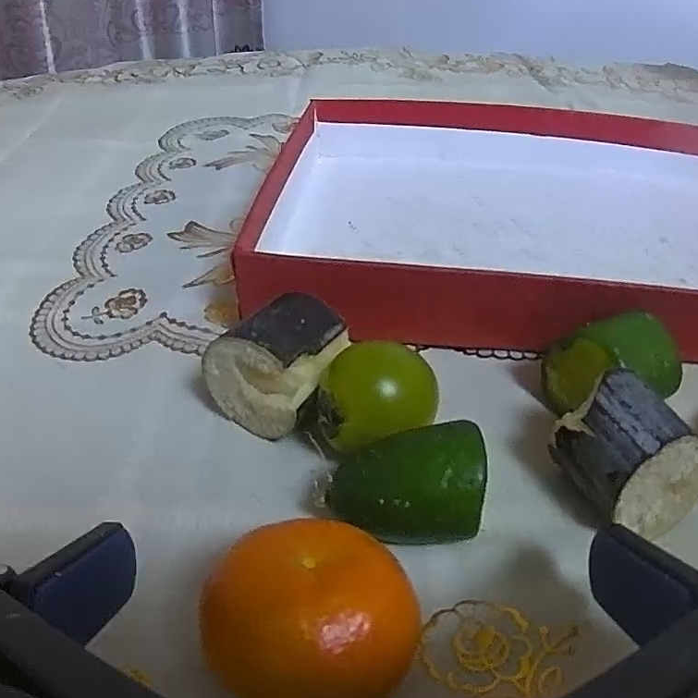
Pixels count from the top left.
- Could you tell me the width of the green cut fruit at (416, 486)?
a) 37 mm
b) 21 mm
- a) 37 mm
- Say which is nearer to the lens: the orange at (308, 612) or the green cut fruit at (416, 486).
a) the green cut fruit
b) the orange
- b) the orange
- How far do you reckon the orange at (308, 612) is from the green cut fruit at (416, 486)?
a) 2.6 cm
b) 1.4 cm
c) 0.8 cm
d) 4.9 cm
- d) 4.9 cm
